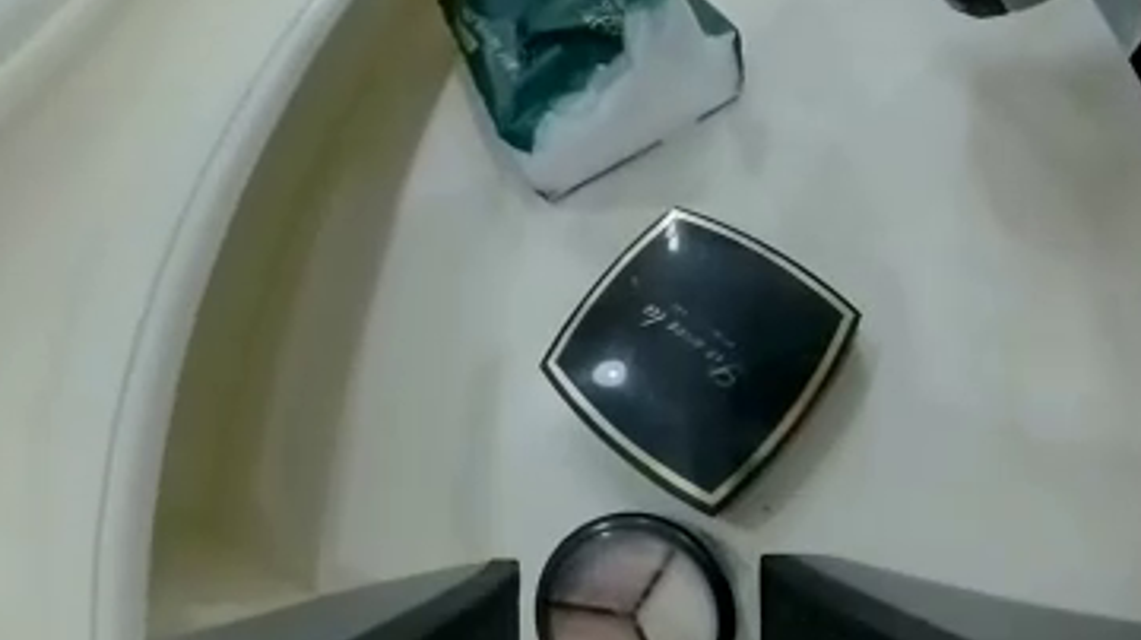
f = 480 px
Q: i need the depth for the small round eyeshadow compact @ x=632, y=619
Reply in plain English.
A: The small round eyeshadow compact @ x=632, y=619 lies at roughly 3.9 in from the camera.
Q: What's the grasp width for the black square compact @ x=695, y=353? Reply in plain English.
A: To grasp the black square compact @ x=695, y=353, the gripper must open about 2.5 in.
Q: How far off is the black square compact @ x=695, y=353 from whoever took this picture? Reply in plain English.
A: The depth of the black square compact @ x=695, y=353 is 4.6 in.
